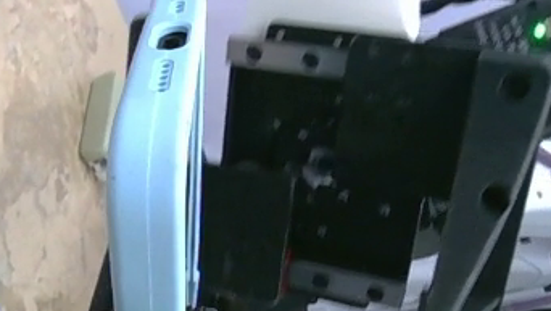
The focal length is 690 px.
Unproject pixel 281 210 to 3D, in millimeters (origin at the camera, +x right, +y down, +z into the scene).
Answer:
(1, 19, 243)

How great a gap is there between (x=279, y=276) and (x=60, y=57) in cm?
41.5

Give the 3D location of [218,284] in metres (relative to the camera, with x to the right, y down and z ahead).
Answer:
(-0.022, 0.048, 0.253)

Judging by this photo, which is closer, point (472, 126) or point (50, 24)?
point (472, 126)

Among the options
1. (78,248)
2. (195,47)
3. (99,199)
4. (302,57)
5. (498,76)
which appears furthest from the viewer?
(99,199)

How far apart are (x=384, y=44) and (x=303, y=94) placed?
0.113 feet

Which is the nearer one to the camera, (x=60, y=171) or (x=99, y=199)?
(x=60, y=171)

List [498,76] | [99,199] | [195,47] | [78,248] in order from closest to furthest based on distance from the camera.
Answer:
[195,47]
[498,76]
[78,248]
[99,199]

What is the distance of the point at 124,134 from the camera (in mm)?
106

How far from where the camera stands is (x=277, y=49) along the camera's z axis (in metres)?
0.241

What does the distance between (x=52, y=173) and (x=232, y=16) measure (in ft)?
1.072

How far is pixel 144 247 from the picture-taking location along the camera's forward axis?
0.105 metres

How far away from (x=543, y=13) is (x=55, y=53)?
1.378 feet

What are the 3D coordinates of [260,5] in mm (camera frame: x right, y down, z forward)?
(-6, -52, 248)

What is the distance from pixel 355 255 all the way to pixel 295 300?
2.9cm

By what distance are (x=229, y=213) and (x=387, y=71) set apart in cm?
7.3

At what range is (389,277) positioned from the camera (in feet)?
0.827

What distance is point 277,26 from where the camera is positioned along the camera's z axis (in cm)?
24.6

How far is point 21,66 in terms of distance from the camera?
52.6 cm

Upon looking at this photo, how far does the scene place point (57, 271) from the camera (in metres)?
0.494

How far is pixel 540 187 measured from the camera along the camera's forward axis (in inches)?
16.55

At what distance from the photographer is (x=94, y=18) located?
0.683m

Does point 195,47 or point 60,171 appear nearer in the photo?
point 195,47
